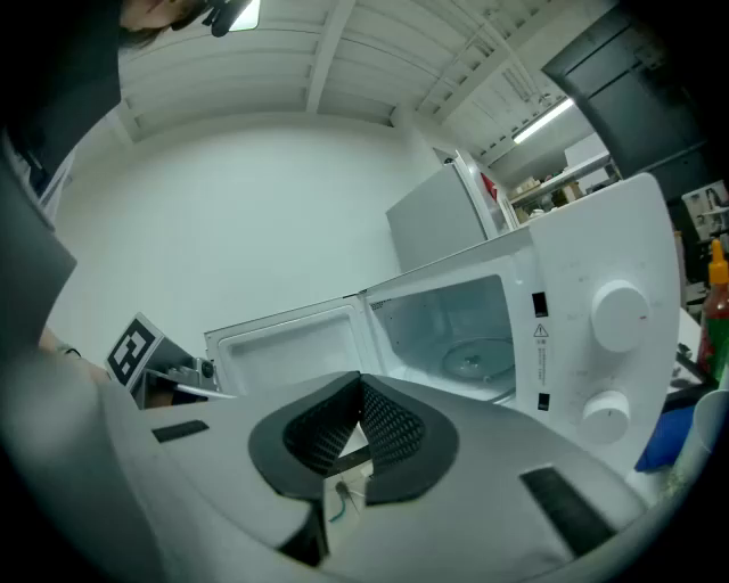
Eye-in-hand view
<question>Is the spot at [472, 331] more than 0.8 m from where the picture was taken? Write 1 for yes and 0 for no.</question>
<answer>0</answer>
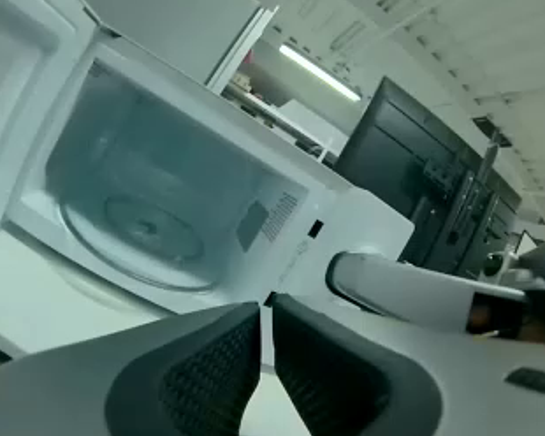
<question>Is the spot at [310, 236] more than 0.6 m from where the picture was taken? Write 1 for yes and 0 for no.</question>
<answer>0</answer>
